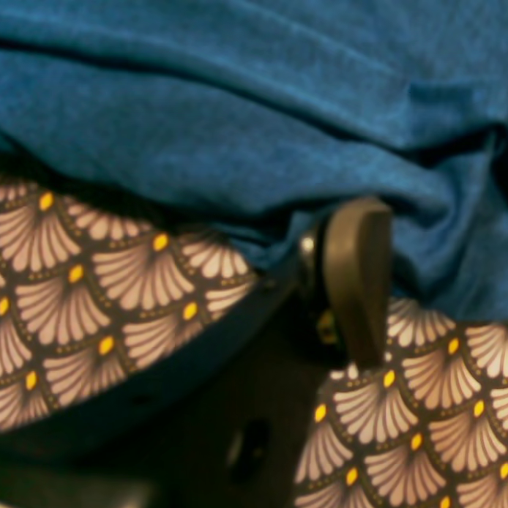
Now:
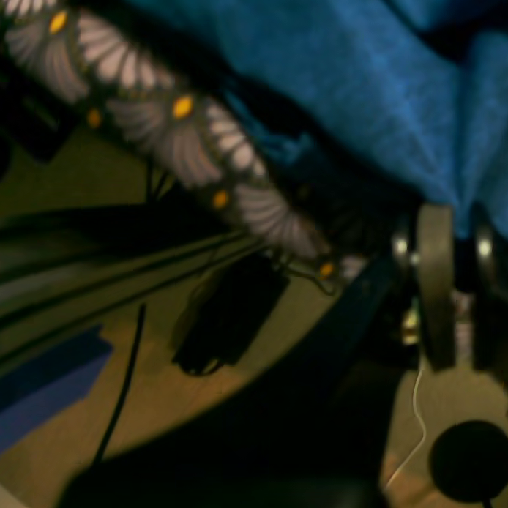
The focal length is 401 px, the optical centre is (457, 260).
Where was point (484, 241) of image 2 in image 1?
on the gripper
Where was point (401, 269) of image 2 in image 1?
on the gripper
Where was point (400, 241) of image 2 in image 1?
on the gripper
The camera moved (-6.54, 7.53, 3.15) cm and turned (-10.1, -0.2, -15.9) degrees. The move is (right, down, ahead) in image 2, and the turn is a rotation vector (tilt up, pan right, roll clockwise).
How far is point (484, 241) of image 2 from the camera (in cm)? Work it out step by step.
Match in image 1: it moves with the camera, so can't triangulate
Depth ≈ 9.5 cm
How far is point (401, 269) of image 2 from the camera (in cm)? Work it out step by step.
Match in image 1: it moves with the camera, so can't triangulate
Depth ≈ 9.2 cm
